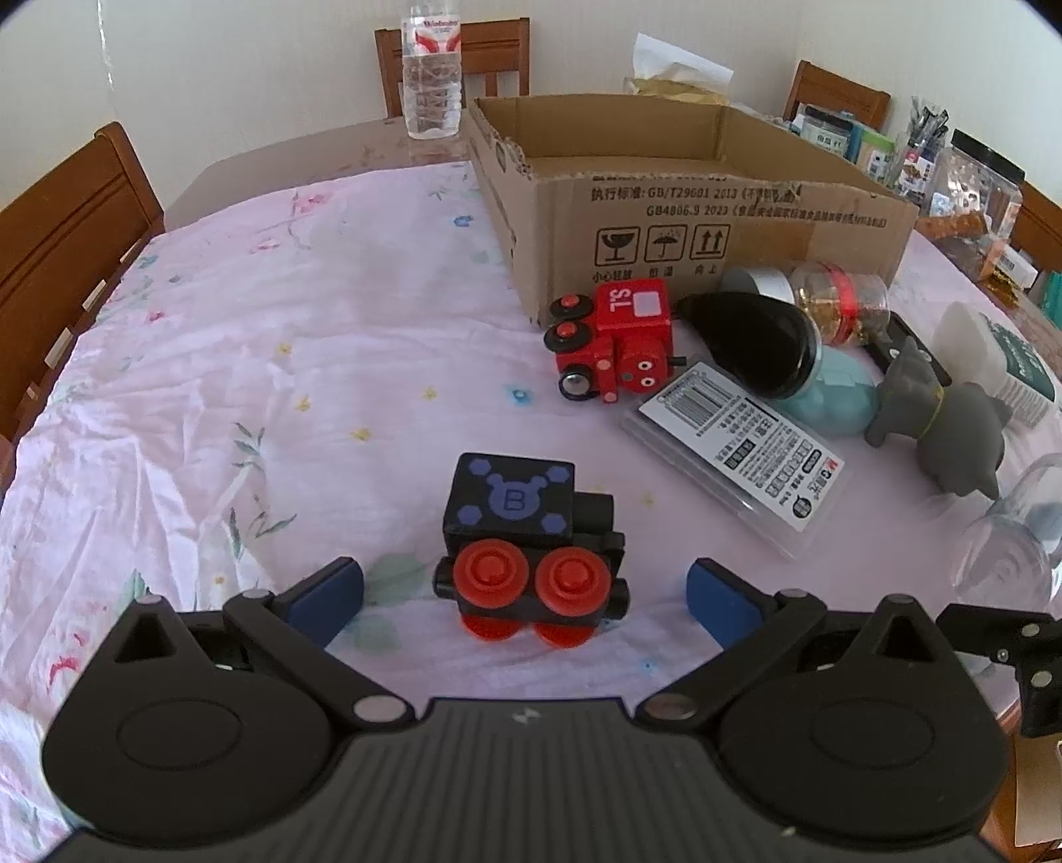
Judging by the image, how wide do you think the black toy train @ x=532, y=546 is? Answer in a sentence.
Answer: I'd say 0.048 metres.
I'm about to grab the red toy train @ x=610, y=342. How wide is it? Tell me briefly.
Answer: About 0.045 metres across.
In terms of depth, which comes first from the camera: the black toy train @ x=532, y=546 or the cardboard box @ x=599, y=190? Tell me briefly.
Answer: Closer: the black toy train
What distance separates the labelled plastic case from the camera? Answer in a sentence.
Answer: That's 0.165 metres.
